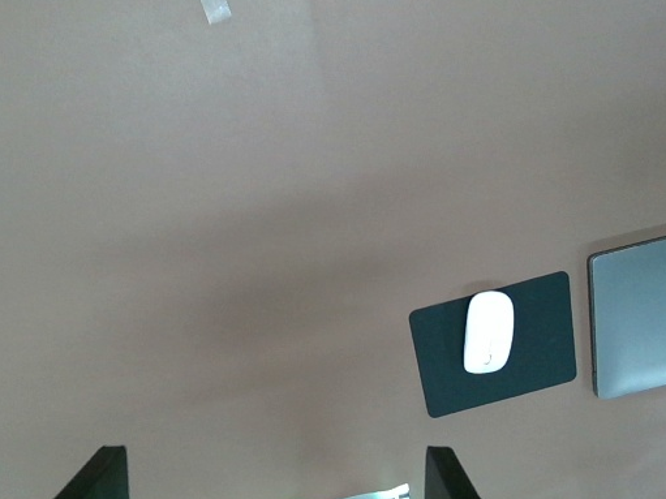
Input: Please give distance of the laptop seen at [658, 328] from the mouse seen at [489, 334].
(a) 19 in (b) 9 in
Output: b
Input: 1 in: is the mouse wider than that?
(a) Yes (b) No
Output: a
